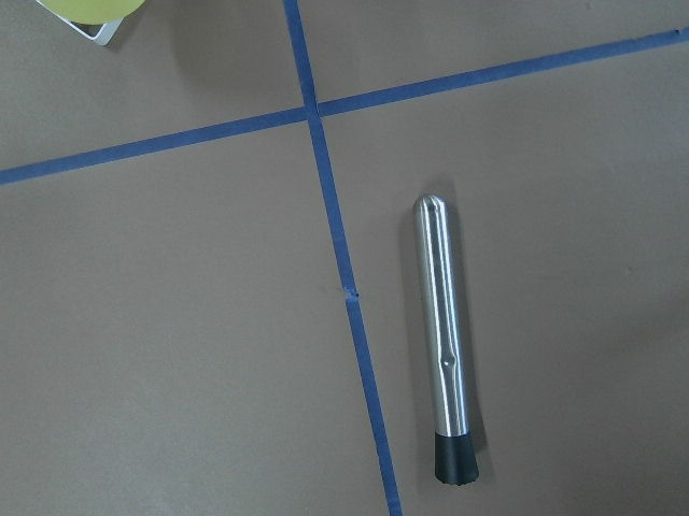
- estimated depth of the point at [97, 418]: 38.2 centimeters.
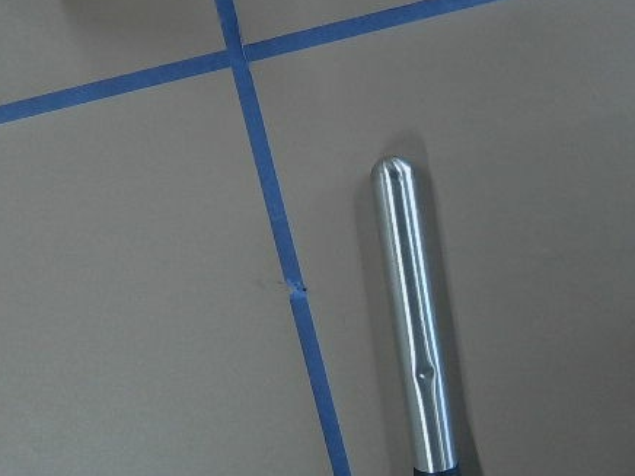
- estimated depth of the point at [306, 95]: 37.5 centimeters.
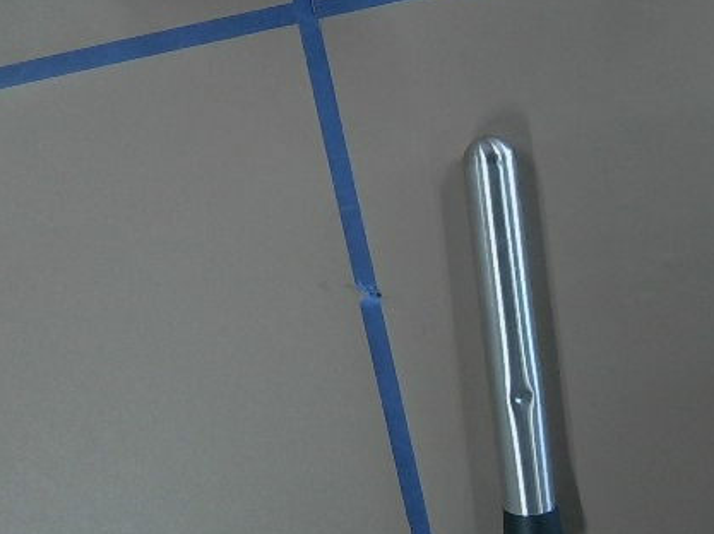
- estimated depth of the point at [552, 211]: 37.4 centimeters.
